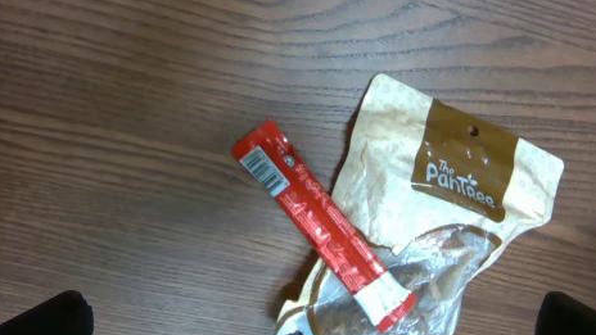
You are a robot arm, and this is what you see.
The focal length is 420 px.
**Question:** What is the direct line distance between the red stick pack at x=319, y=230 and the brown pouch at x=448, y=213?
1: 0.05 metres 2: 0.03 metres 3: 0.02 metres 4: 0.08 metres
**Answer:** 4

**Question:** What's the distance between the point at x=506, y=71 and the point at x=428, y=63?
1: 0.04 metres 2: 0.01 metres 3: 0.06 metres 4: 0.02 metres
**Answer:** 3

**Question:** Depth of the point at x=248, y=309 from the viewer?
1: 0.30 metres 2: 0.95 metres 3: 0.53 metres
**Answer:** 1

